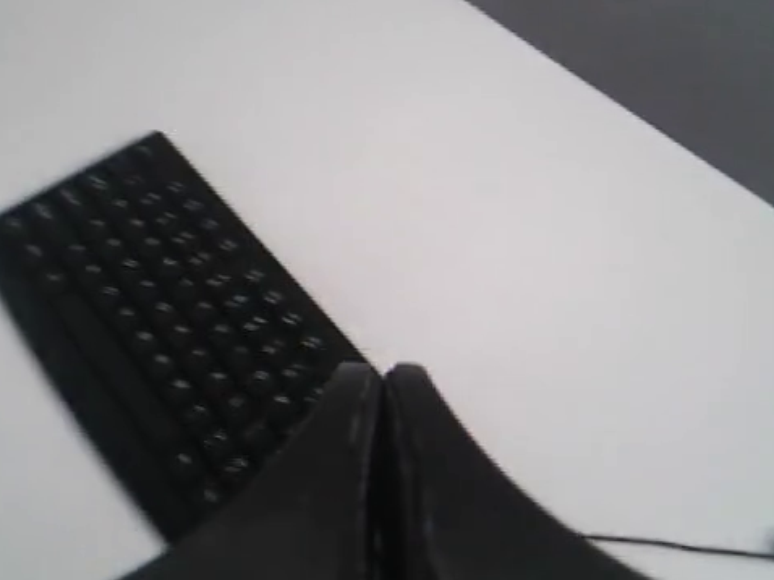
Input: Determine the left-right offset of the keyboard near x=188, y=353 from the fingertips. (Unit: centimetres) No need to be exact. Return JSON. Positive means left.
Output: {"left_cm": 10}
Input: If we only count the gripper's forward direction, how far is the keyboard from the fingertips, in centimetres? No need to be exact. Return JSON.
Output: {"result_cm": 31}
